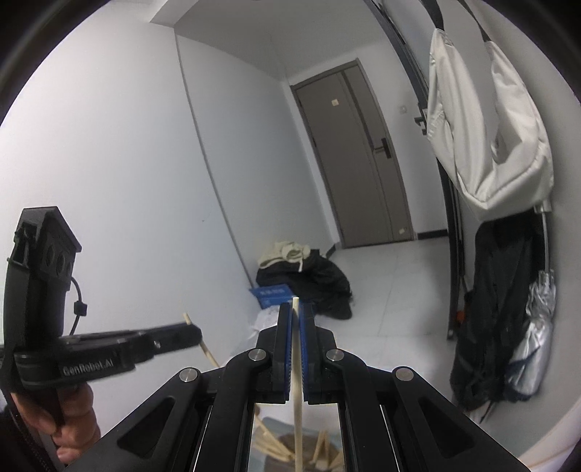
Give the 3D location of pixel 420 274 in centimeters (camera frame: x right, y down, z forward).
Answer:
(95.2, 17.5, 153.1)

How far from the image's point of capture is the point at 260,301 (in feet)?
4.62

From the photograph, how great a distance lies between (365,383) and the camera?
6.3 centimetres

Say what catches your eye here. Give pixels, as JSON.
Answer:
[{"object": "umbrella", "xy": [533, 334]}]

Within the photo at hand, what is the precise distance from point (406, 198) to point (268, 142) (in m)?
1.46

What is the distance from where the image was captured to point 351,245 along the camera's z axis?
2.61 meters

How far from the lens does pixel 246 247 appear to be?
1429 mm

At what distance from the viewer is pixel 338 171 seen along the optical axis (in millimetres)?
2306

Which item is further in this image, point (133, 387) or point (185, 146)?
point (185, 146)

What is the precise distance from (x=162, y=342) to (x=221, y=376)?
0.09m

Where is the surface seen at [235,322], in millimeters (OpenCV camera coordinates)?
(-362, 424, 1263)

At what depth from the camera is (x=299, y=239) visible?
6.561ft

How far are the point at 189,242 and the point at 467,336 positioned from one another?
46.33 inches

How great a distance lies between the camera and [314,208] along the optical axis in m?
2.33

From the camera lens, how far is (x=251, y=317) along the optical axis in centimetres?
138.1

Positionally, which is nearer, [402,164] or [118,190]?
[118,190]

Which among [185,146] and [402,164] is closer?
[185,146]

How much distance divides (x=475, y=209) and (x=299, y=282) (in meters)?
1.09
